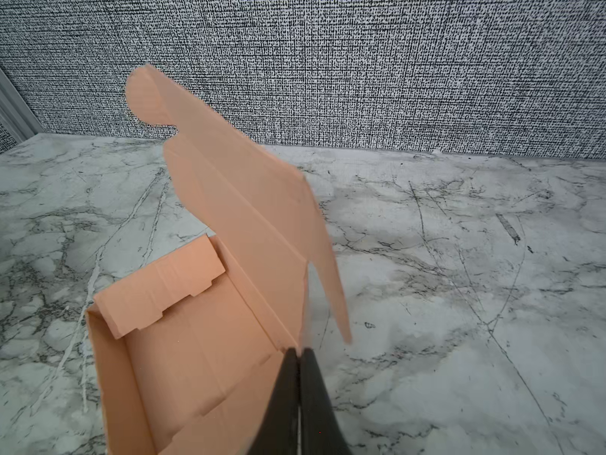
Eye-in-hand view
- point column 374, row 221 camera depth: 0.310 metres.
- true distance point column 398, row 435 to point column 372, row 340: 0.060 metres.
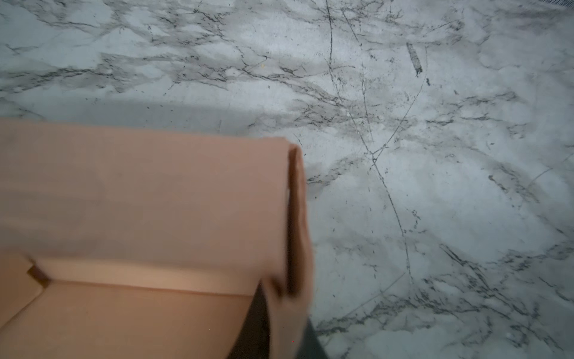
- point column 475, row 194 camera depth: 0.182 metres.
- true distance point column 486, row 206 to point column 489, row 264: 0.045 metres.
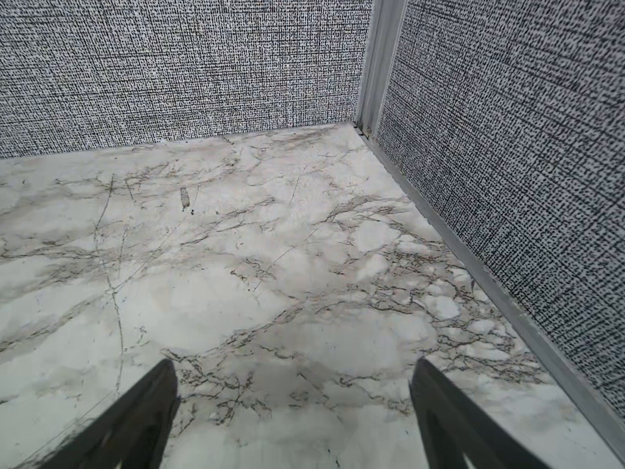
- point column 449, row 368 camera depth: 0.219 metres.
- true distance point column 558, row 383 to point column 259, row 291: 0.253 metres.
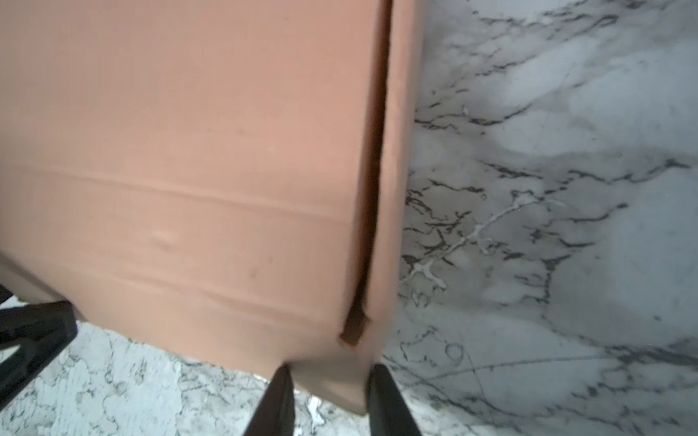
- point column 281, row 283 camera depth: 0.081 metres.
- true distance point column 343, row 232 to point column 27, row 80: 0.110 metres.
